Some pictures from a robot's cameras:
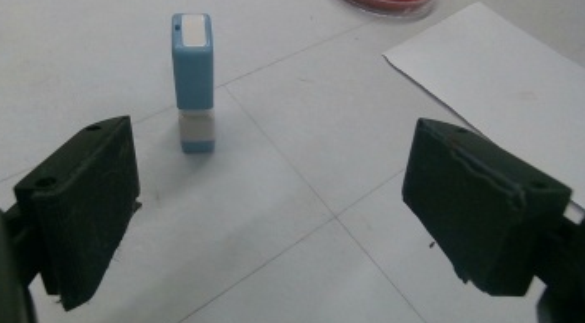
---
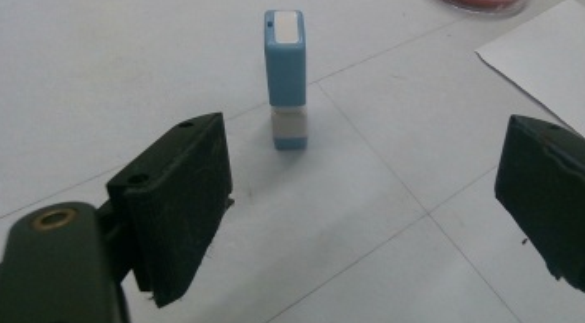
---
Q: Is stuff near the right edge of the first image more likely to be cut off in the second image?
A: Yes.
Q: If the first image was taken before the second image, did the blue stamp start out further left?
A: Yes.
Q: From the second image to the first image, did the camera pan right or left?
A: Right.
